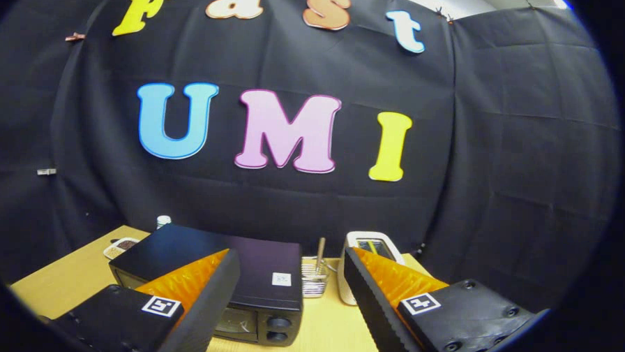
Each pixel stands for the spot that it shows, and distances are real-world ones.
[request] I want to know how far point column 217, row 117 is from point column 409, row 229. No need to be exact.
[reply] roughly 102 cm
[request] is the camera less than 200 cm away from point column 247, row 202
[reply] yes
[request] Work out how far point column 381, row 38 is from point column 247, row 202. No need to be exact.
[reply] roughly 102 cm
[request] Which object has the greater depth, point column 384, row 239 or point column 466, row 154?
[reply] point column 466, row 154
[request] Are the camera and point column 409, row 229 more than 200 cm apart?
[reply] no
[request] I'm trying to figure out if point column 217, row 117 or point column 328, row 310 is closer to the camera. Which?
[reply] point column 328, row 310
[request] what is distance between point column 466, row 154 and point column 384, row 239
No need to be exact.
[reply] roughly 71 cm
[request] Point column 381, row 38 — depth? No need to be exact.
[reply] roughly 84 cm
